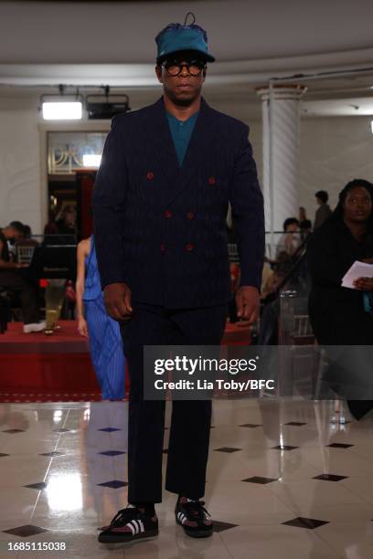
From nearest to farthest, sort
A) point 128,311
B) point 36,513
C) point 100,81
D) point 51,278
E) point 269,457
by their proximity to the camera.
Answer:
point 128,311 < point 36,513 < point 269,457 < point 51,278 < point 100,81

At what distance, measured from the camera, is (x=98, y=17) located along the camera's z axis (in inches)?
526

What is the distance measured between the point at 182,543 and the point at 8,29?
1129 centimetres

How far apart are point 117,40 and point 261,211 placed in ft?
35.2

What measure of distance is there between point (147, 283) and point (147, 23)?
10.8 metres

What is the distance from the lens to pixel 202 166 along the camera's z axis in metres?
3.23

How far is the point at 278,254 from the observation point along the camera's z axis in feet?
43.8

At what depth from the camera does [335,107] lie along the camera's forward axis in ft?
65.5

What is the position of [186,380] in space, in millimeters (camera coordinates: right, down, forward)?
(2, 343, 3225)

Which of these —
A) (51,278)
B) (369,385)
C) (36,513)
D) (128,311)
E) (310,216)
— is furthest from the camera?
(310,216)

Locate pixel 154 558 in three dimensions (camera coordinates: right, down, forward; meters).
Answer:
(-0.10, 0.91, 3.10)

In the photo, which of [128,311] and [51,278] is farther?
[51,278]

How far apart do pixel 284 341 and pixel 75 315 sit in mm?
7416

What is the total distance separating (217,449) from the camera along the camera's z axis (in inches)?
205

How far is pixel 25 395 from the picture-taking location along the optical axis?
7.93 metres

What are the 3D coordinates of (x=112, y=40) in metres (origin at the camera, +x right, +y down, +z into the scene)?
(-1.04, -3.38, 13.46)

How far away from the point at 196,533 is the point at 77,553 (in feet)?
1.45

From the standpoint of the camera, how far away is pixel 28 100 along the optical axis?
2009cm

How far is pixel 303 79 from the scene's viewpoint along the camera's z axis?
14.1 metres

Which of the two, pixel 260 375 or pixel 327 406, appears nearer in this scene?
pixel 260 375

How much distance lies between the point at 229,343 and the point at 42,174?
1242cm

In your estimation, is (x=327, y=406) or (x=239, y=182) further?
(x=327, y=406)

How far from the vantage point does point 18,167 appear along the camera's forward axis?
69.3 ft
